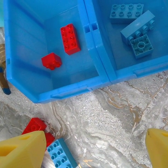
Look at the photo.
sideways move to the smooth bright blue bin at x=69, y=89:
left by 44 millimetres
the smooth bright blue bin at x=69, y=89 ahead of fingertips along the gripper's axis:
147 millimetres
